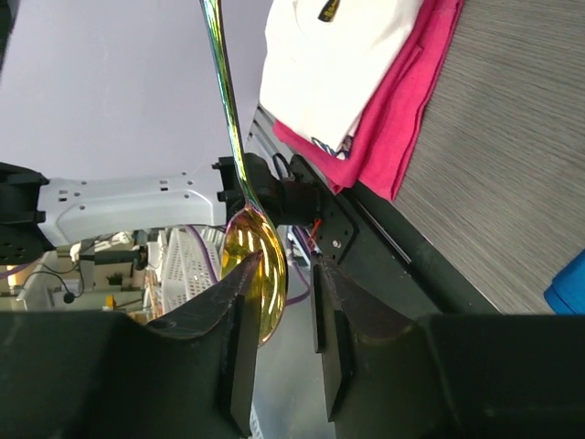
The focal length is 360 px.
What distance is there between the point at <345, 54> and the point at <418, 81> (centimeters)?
Somewhere around 8.9 centimeters.
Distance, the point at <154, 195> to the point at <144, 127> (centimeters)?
Straight line: 33.2 centimeters.
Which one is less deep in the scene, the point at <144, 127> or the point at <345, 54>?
The point at <345, 54> is closest.
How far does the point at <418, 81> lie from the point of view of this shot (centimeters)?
Estimated at 36.0 centimeters.
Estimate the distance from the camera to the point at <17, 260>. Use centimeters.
Looks like 37.1 centimeters.
